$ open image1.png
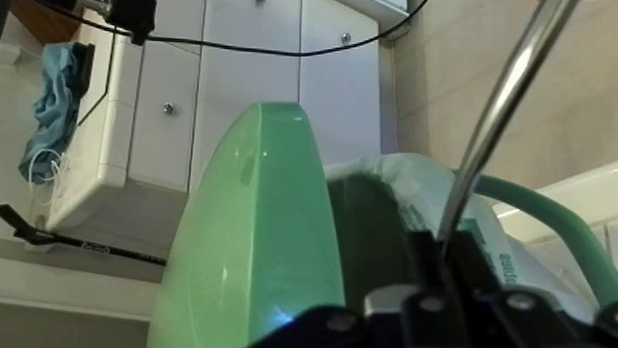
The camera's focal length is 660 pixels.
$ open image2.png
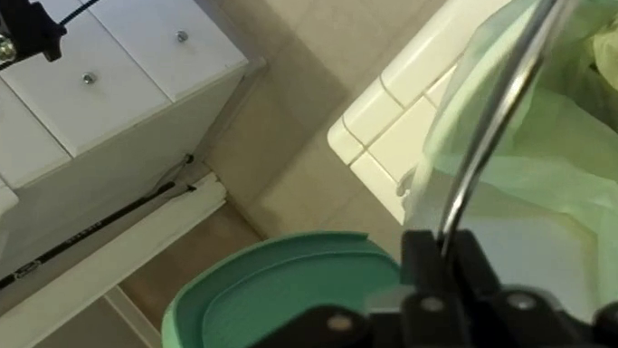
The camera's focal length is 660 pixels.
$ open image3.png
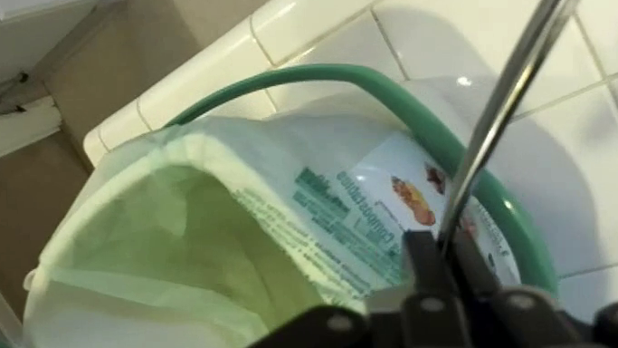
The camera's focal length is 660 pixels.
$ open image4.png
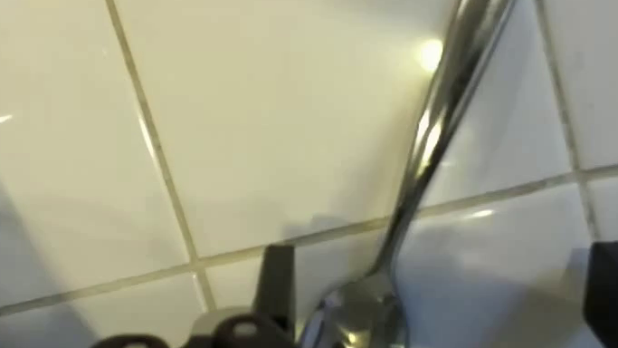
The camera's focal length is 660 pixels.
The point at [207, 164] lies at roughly twenty centimetres from the camera.
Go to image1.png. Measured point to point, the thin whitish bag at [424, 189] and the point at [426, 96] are one hundred eighty-nine centimetres apart.
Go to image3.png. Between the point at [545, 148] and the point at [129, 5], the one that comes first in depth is the point at [545, 148].
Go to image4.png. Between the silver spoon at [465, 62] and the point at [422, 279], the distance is six centimetres.
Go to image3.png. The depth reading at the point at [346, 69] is thirty-four centimetres.
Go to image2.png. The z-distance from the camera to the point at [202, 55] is one hundred eighty-seven centimetres.
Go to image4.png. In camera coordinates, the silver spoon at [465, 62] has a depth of seventeen centimetres.
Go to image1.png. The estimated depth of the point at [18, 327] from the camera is two hundred fourteen centimetres.
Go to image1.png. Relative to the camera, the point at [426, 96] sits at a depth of two hundred twelve centimetres.
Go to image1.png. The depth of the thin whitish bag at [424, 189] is twenty-eight centimetres.
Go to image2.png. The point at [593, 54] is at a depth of forty-eight centimetres.
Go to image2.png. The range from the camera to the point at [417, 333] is twelve centimetres.
